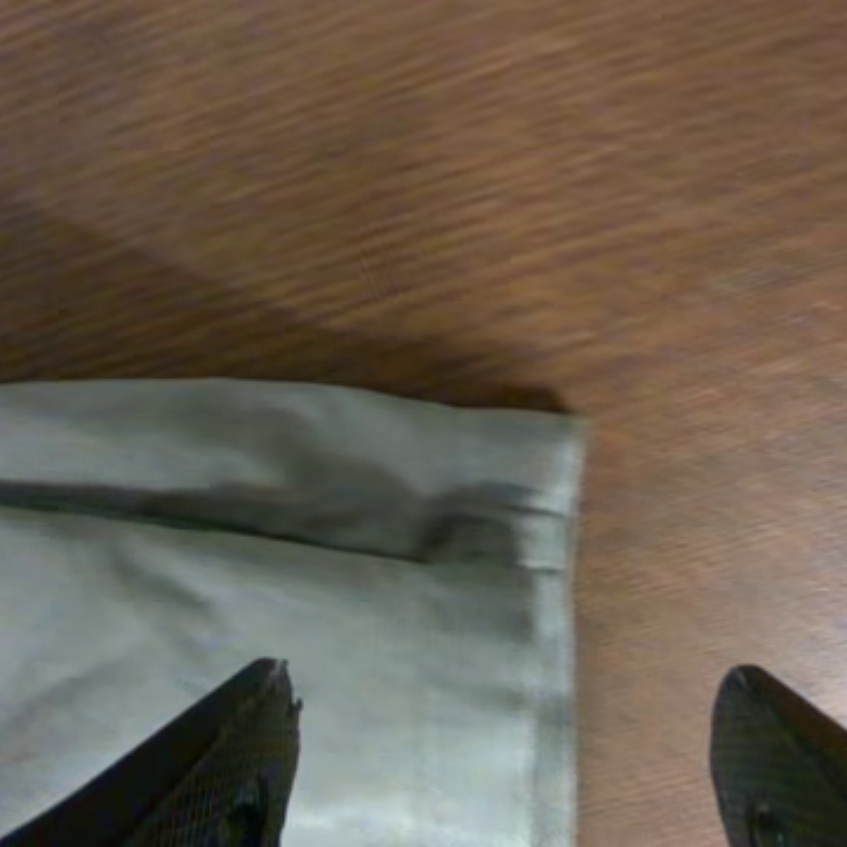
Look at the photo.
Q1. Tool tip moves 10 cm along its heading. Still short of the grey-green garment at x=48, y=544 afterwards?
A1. No

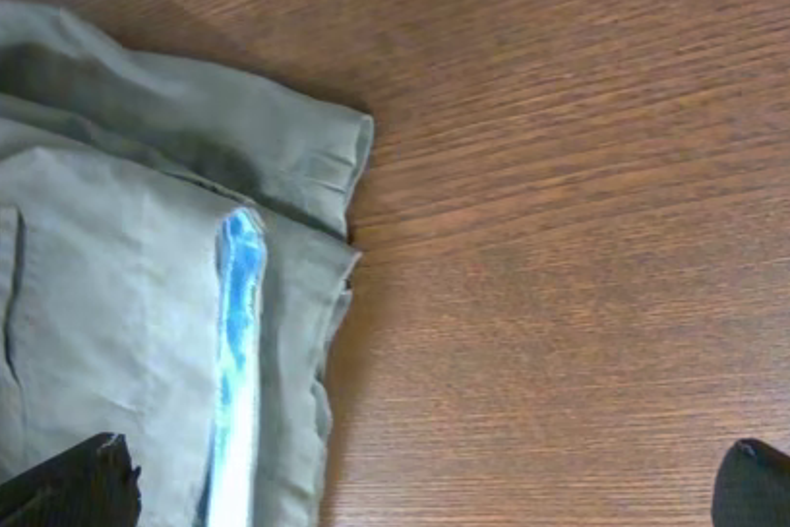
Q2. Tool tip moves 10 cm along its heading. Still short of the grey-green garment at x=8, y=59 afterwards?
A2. Yes

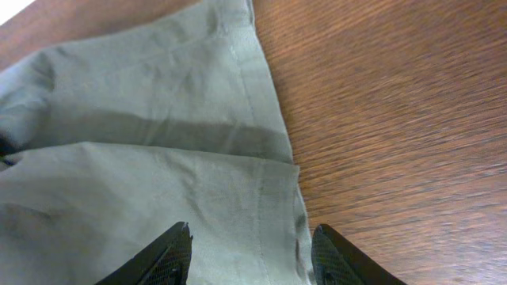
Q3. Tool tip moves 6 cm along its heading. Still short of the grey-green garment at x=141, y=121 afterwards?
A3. Yes

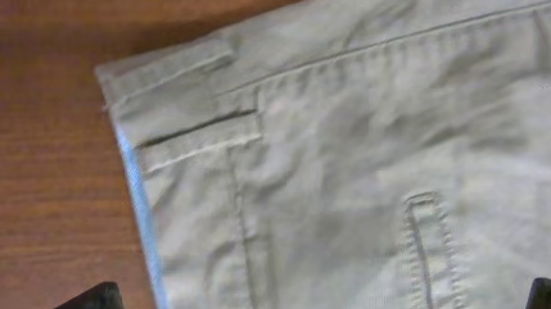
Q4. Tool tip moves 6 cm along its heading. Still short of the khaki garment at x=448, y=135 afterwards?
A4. Yes

